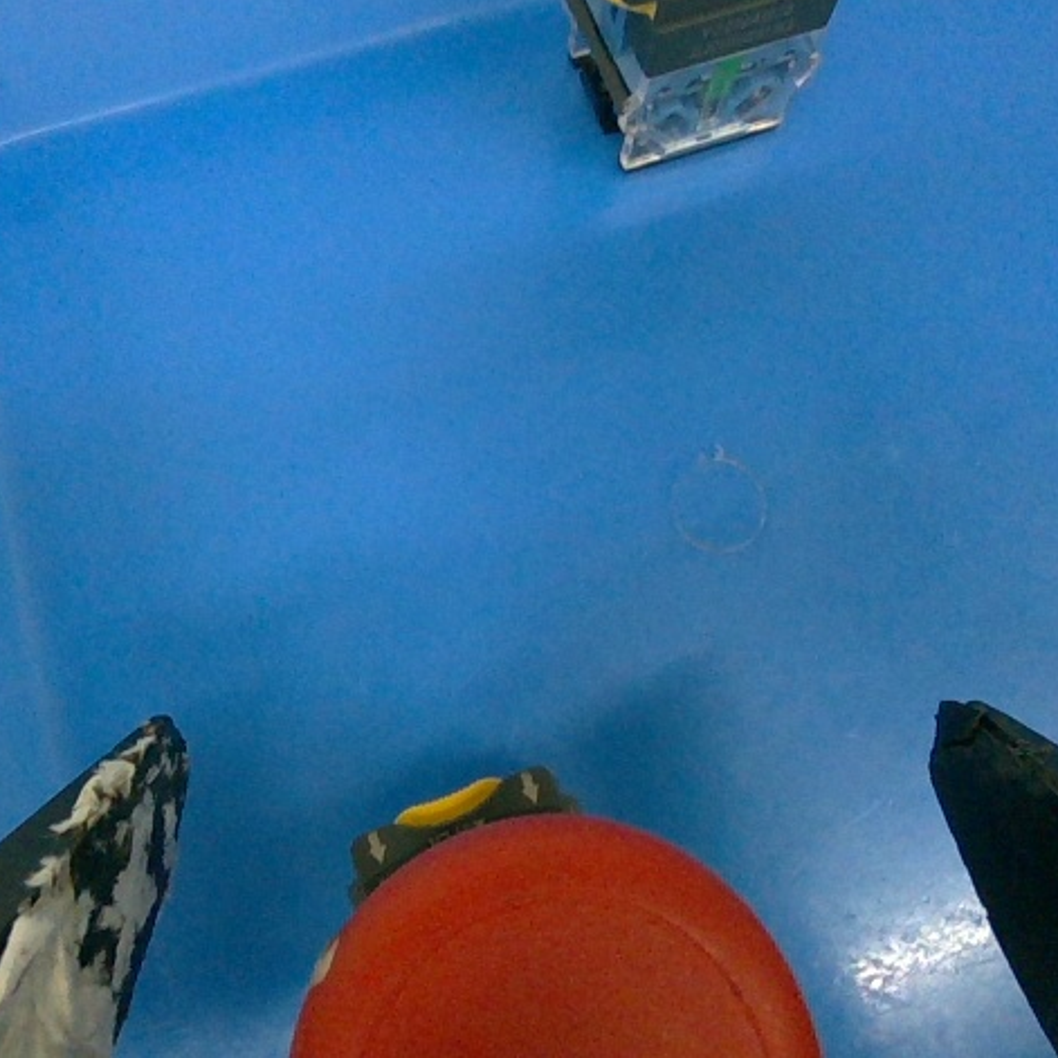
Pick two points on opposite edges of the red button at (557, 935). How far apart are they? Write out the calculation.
Real span: about 3.5 cm
Edge pixels: (340, 935), (771, 935)
Span in the image = 771 - 340 = 431 px
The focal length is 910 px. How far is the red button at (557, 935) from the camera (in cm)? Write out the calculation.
Depth = focal length * real span / span in the image = 910 * 3.5 / 431 = 7.4 cm
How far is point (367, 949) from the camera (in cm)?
7.0
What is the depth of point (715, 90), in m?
0.148
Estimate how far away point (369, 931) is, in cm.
7.1
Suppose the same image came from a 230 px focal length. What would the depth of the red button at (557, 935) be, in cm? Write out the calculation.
Depth = focal length * real span / span in the image = 230 * 3.5 / 431 = 1.9 cm
